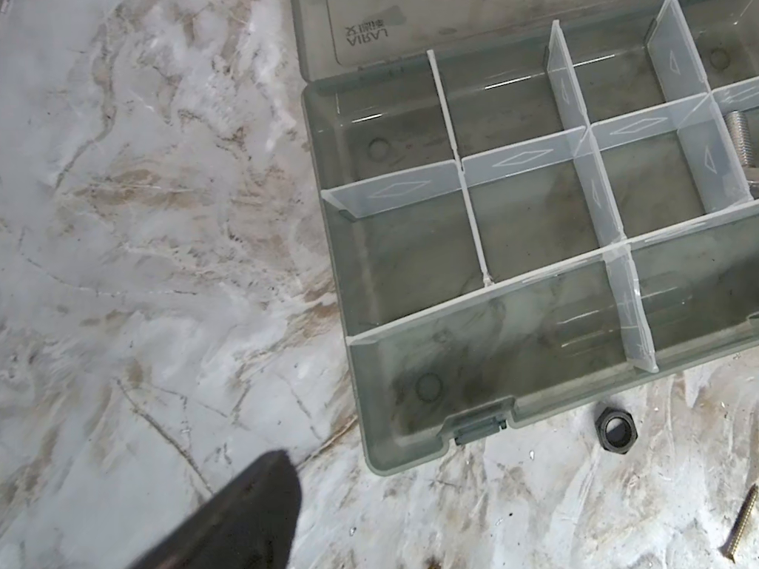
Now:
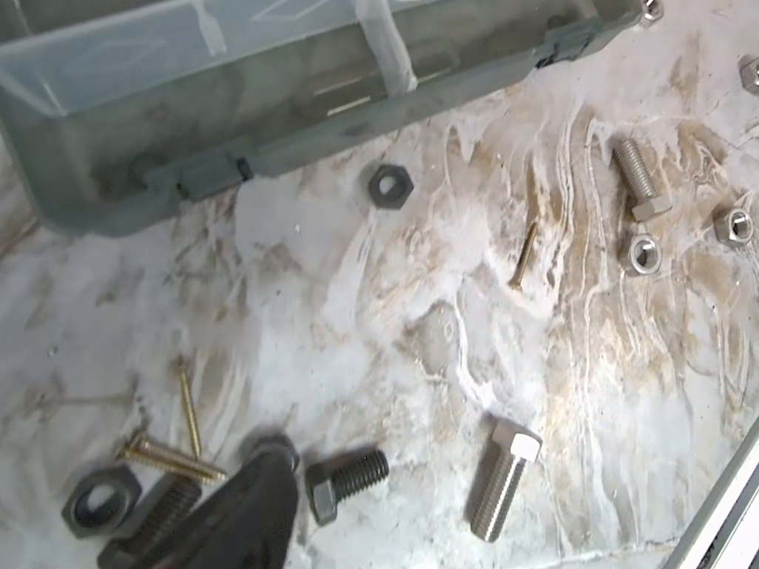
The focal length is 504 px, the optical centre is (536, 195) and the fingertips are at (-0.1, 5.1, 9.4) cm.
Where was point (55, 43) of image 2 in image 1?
[394, 328]
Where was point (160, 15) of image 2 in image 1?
[462, 299]
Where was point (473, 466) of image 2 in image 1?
out of view
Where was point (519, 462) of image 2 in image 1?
out of view
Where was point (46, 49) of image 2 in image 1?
[388, 330]
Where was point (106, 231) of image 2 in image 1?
[402, 460]
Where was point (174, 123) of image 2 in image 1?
[452, 345]
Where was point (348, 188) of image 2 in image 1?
[578, 421]
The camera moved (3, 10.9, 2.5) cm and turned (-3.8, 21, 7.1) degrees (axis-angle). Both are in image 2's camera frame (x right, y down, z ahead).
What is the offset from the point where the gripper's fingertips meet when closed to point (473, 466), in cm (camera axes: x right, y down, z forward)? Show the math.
Match in image 1: out of view, so can't triangulate
Depth: about 26.1 cm
Right of the camera: about -3.3 cm
Down from the camera: about 13.1 cm
Offset = (right, down, depth) - fingertips = (-3.3, 13.1, 26.1) - (-0.1, 5.1, 9.4) = (-3.2, 8.0, 16.7) cm
Would closing now pinch that exact spot? no
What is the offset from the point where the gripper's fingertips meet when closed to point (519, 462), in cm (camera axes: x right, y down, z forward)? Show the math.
Match in image 1: out of view, so can't triangulate
Depth: about 25.4 cm
Right of the camera: about -0.8 cm
Down from the camera: about 12.6 cm
Offset = (right, down, depth) - fingertips = (-0.8, 12.6, 25.4) - (-0.1, 5.1, 9.4) = (-0.7, 7.5, 16.0) cm
Would closing now pinch that exact spot? no
